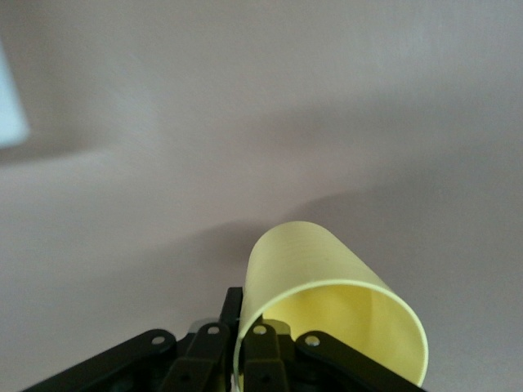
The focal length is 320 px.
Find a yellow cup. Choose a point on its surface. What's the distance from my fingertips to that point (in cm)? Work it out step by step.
Where the fingertips would meet: at (244, 319), depth: about 16.4 cm
Yellow cup: at (306, 282), depth: about 12.1 cm
Ahead = object depth - fingertip depth = 12.1 - 16.4 = -4.3 cm
Right of the fingertips: about 2.6 cm
Down from the fingertips: about -3.1 cm
Straight-line distance = sqrt(ahead^2 + right^2 + down^2) = sqrt((-4.3)^2 + 2.6^2 + (-3.1)^2) = 5.9 cm
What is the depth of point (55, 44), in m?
0.21
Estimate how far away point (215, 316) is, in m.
0.27
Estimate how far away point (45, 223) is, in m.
0.24
